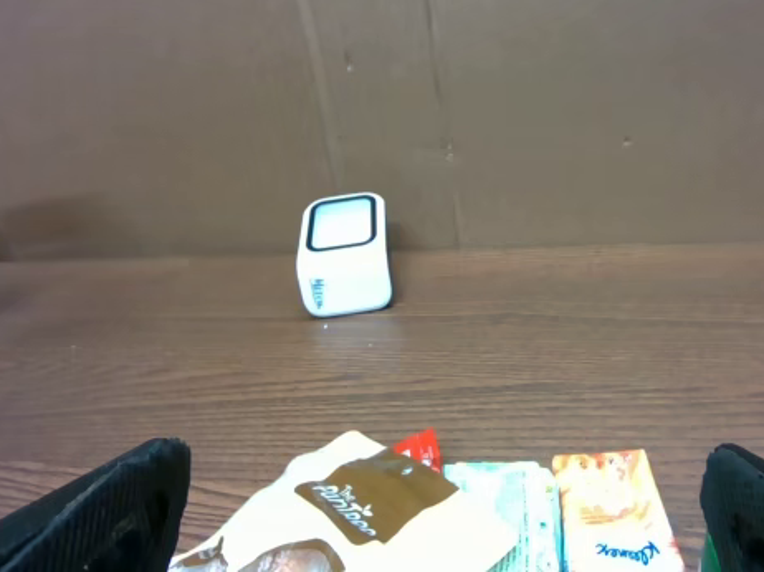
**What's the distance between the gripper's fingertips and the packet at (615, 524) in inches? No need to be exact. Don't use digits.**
Eight inches

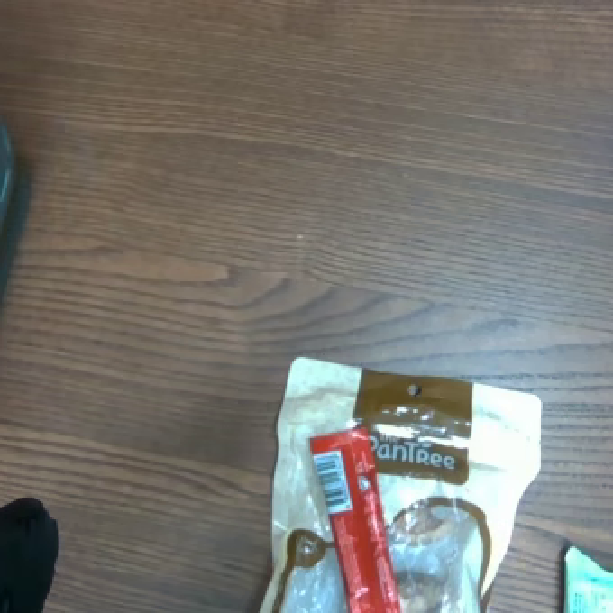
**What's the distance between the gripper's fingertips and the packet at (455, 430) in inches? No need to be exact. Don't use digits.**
Ten inches

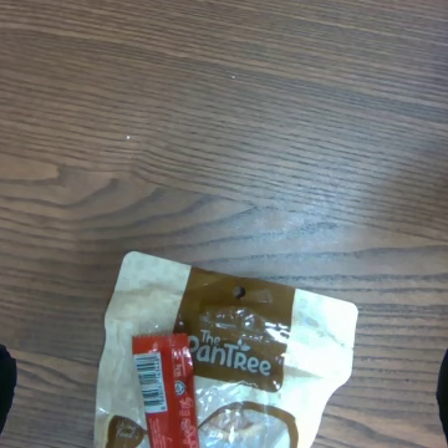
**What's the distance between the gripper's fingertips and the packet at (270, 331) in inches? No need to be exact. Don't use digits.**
Six inches

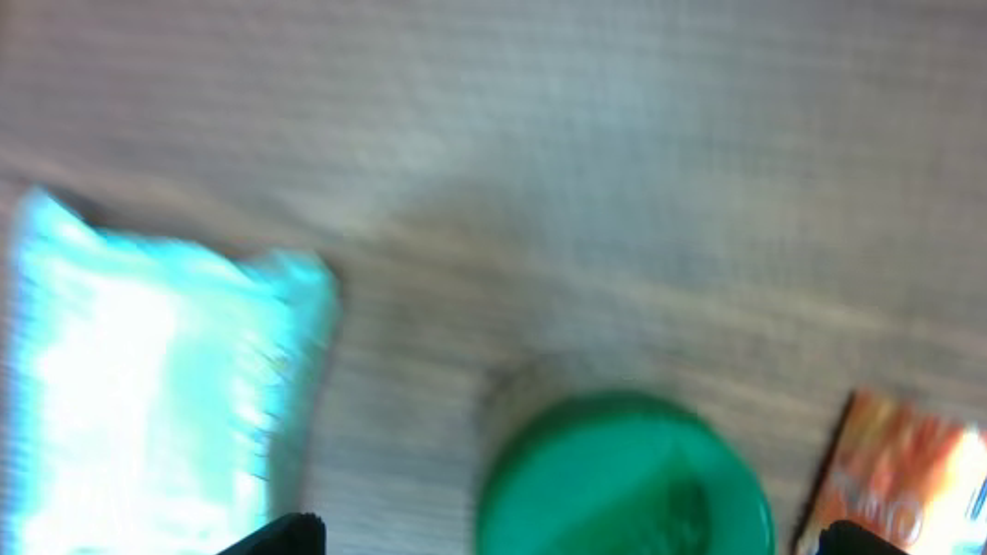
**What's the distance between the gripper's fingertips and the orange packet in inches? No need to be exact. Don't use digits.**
Five inches

